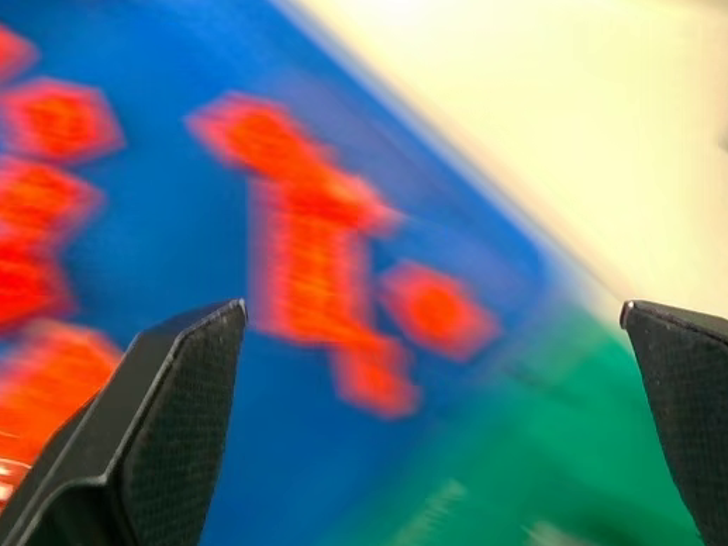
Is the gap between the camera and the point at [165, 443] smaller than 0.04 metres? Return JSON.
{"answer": false}

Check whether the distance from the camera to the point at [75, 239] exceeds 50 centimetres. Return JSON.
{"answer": false}

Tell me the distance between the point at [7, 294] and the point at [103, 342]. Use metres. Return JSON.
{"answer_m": 0.039}

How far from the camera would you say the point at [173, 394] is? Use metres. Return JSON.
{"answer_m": 0.069}

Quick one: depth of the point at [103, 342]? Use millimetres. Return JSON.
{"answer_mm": 189}

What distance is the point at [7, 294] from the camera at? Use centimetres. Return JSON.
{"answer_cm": 19.1}

